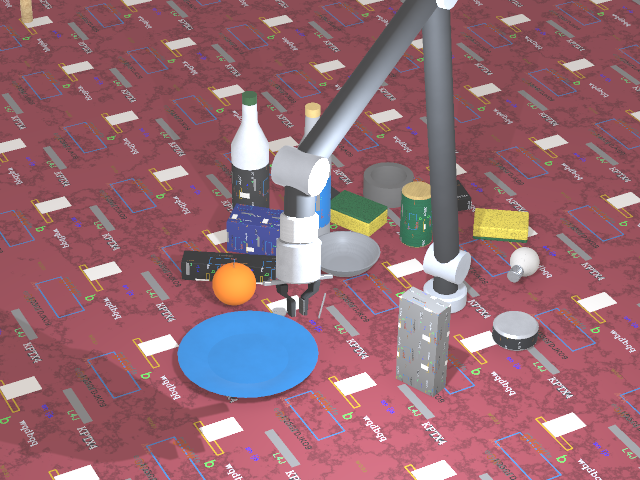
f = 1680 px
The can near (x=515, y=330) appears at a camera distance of 3.10 m.
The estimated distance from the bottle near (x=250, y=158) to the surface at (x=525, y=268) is 0.58 m.
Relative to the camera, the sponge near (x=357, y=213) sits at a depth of 3.41 m.
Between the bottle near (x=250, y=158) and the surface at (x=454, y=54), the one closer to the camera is the bottle near (x=250, y=158).
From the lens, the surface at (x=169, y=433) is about 2.90 m away.
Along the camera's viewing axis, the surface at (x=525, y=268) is 3.26 m out.
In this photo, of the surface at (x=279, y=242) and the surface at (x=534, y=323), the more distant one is the surface at (x=534, y=323).
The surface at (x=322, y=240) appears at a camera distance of 3.35 m.
